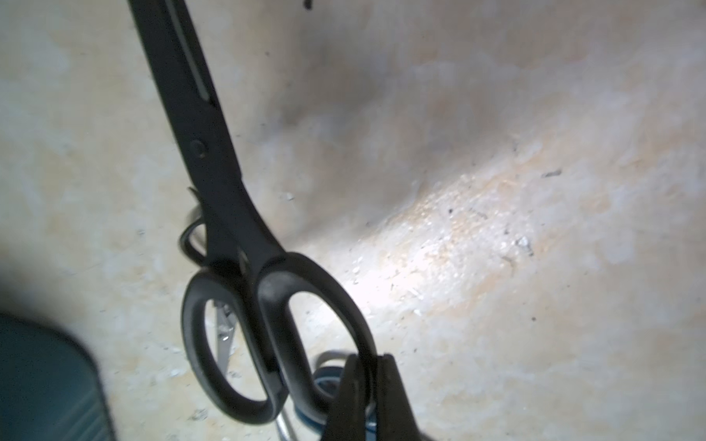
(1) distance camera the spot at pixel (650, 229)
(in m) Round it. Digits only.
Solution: 0.12
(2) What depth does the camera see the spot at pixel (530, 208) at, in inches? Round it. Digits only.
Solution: 5
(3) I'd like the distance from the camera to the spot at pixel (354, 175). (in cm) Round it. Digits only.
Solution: 13
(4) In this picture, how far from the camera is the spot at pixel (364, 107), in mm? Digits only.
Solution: 120
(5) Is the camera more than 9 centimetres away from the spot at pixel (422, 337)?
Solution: yes
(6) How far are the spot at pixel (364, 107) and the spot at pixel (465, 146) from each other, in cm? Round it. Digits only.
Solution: 5
